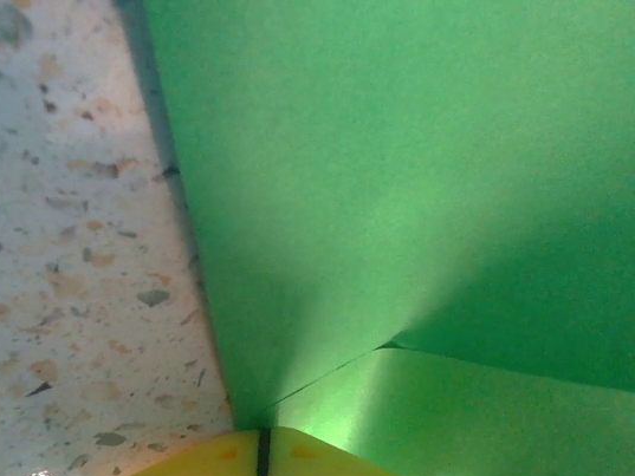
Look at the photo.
In the left-right direction, the thin bright green paper sheet at 407,170 is displaced from the claw by 2.2 cm to the right.
The distance from the camera to the thin bright green paper sheet at 407,170 is 7.0 cm.
On the wrist cam picture, the thin bright green paper sheet at 407,170 is away from where the fingers aim, vertically, by 5.6 cm up.
